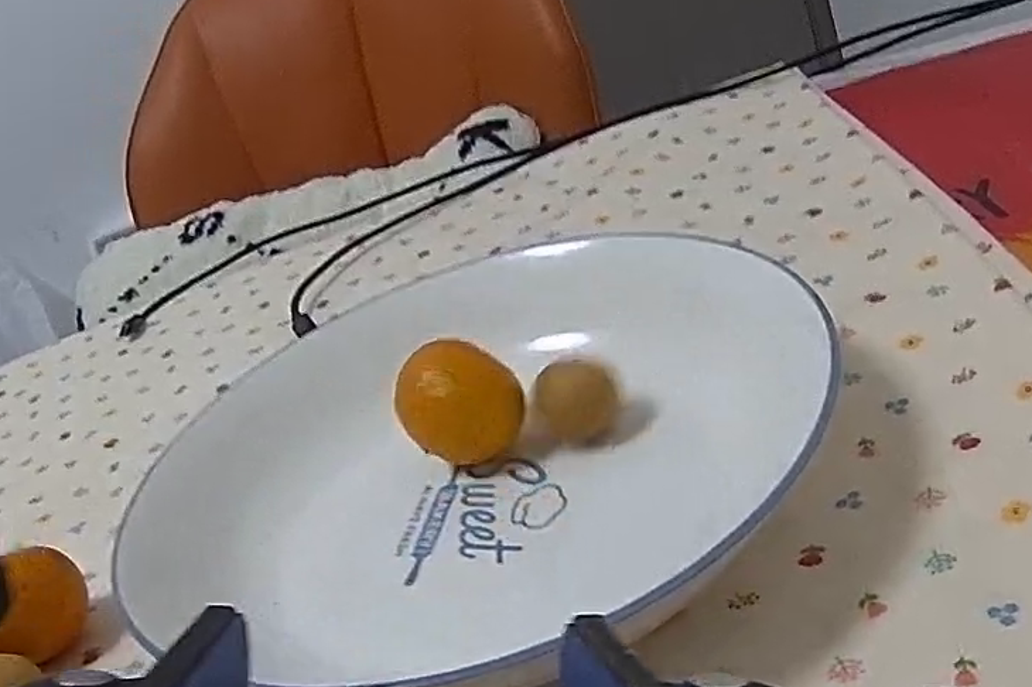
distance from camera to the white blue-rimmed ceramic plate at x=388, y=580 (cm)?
29.1 centimeters
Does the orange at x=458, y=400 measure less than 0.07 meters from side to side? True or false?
True
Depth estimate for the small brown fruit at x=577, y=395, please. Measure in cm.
30.5 centimeters
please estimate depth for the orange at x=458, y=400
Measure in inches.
12.0 inches
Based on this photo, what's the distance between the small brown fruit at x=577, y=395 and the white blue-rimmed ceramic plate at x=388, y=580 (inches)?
3.0 inches
